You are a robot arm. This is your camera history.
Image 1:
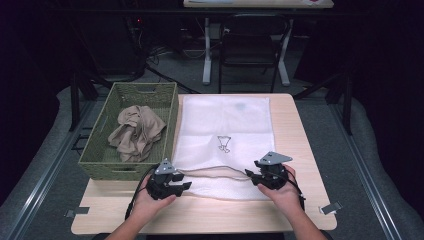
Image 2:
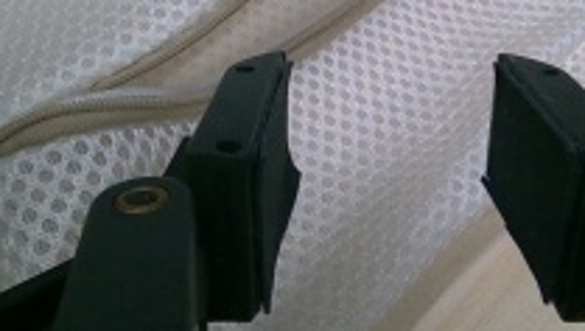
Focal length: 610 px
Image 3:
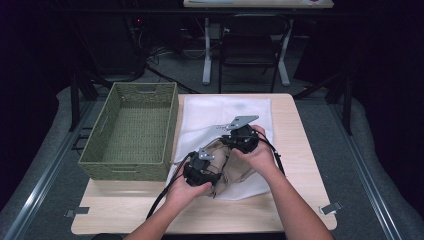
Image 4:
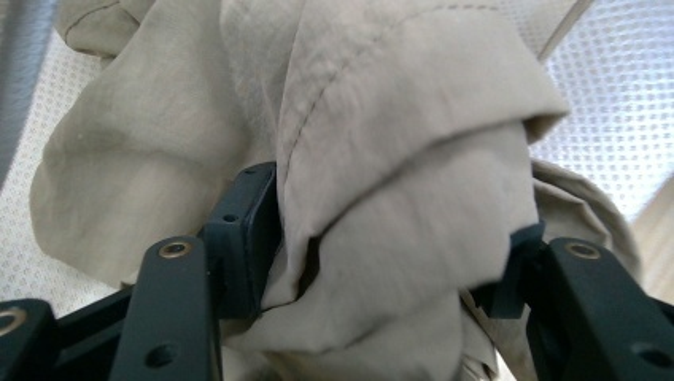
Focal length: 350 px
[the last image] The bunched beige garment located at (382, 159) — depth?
~6.1 cm
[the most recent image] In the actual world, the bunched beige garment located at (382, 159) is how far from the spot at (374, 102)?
~1.1 cm
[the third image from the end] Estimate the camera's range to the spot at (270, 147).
~8.9 cm
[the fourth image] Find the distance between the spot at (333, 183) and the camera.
~6.6 cm
